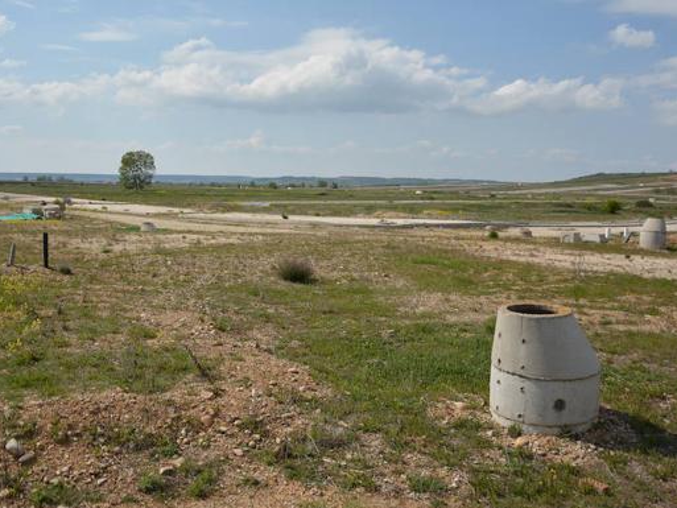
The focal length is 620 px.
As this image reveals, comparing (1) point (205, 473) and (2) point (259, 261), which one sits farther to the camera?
(2) point (259, 261)

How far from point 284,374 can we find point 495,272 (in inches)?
506

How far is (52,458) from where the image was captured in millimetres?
6056

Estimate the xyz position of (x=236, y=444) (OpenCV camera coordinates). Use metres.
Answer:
(-1.08, 2.02, 6.59)

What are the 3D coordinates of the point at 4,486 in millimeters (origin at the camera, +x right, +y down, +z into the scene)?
(-3050, 2122, 5600)

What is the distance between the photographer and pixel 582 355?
7.04 metres

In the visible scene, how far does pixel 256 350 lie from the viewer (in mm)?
9914

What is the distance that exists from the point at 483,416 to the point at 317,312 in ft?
20.4

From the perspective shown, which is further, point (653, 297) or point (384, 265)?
point (384, 265)

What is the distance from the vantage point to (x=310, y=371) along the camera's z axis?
29.3ft

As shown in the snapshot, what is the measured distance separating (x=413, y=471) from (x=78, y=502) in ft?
10.3

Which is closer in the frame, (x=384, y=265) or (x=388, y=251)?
(x=384, y=265)

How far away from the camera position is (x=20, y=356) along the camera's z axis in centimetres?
875

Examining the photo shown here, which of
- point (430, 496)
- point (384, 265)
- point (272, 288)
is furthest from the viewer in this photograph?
point (384, 265)

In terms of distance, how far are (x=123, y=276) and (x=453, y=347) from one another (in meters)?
9.95

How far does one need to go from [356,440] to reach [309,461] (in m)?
0.68

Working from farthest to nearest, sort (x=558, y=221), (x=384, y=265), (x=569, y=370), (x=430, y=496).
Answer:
(x=558, y=221), (x=384, y=265), (x=569, y=370), (x=430, y=496)

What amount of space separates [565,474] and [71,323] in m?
8.53

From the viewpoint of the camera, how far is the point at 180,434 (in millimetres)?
6710

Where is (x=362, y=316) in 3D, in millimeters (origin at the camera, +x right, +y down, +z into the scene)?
(496, 1304, 13088)

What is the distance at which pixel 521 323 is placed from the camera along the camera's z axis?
7109 millimetres

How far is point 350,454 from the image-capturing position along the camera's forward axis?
646 cm

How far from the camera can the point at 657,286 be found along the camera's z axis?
1802cm
